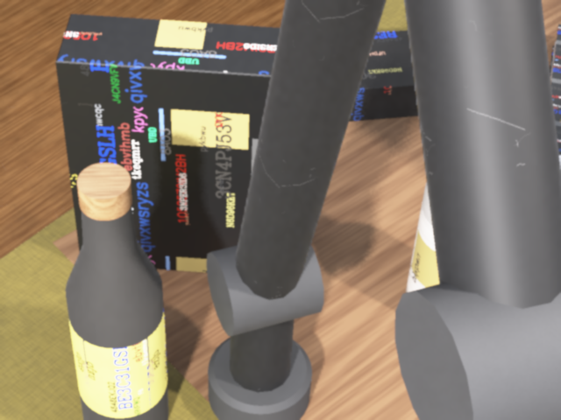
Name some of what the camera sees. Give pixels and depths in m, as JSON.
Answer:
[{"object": "box", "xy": [167, 123], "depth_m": 0.794}]

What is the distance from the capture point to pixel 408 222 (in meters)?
0.953

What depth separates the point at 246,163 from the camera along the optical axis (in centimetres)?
81.7

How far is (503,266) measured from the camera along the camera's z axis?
1.159 feet

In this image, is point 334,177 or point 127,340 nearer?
point 127,340

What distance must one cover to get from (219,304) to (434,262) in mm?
177

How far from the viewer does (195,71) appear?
29.92 inches

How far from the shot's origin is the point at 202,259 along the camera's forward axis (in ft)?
2.930

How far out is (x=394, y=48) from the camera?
105.6cm

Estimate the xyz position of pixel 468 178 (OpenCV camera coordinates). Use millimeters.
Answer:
(58, -10, 353)

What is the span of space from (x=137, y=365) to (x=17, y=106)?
5.010 ft

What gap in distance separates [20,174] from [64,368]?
125.3 centimetres

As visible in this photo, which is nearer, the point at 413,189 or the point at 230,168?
the point at 230,168

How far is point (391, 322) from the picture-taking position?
877 millimetres

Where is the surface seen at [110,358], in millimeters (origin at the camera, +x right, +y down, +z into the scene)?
(-106, 93, 713)

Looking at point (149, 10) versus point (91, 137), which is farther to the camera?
point (149, 10)

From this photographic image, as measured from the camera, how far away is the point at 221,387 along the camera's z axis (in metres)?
0.786

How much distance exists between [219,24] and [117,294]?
8.68 inches
